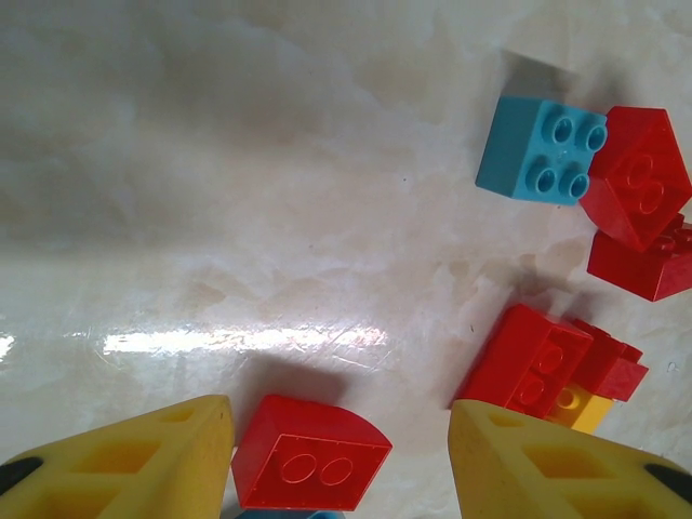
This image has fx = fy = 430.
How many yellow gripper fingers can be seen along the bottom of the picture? Two
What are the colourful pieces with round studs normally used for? Building toy structures
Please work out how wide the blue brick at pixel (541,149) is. Around 36 mm, I'd say.
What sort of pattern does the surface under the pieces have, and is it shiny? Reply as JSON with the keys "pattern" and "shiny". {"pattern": "marbled", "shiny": true}
